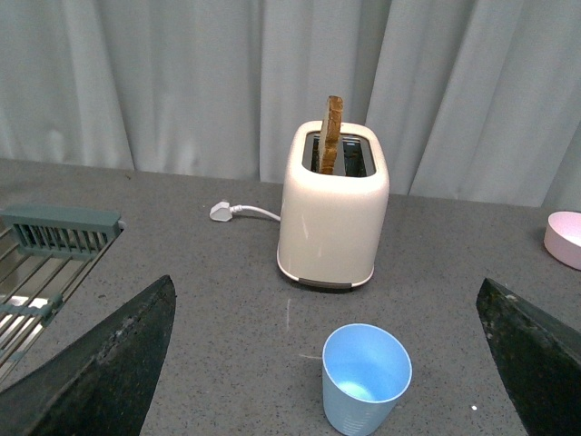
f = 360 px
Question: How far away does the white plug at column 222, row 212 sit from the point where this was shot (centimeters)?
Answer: Close to 62 centimeters.

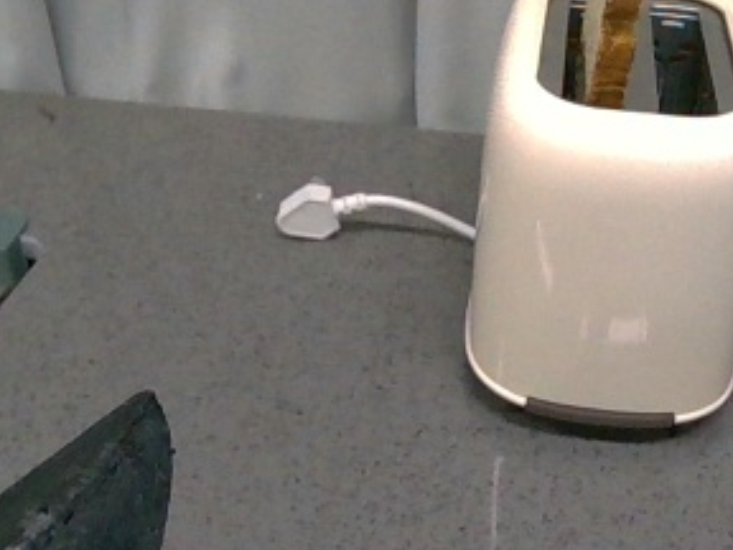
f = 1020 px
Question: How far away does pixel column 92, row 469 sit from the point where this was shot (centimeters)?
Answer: Close to 9 centimeters.

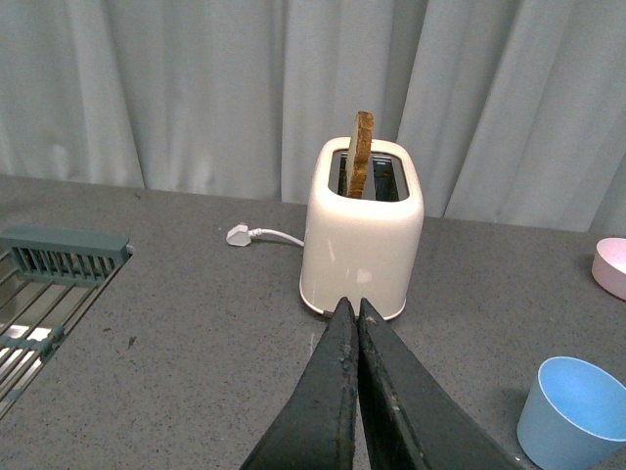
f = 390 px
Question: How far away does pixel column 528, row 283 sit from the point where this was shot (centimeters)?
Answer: Close to 58 centimeters.

